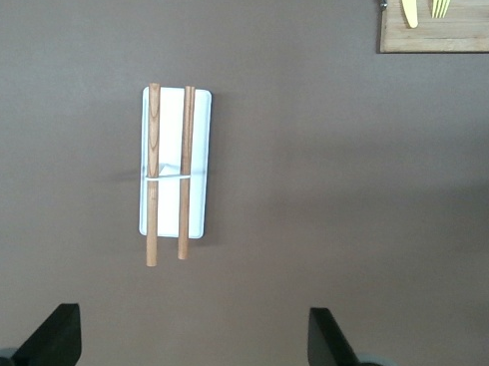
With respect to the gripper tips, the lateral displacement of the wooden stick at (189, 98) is 0.030 metres to the left.
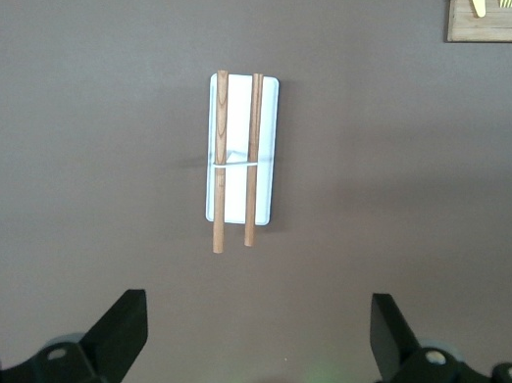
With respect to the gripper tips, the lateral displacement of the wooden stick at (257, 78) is 0.024 metres to the left.
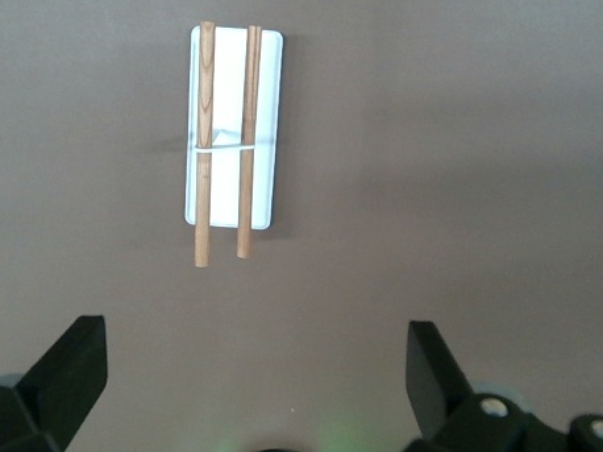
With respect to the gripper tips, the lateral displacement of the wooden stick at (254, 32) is 0.024 metres to the left.
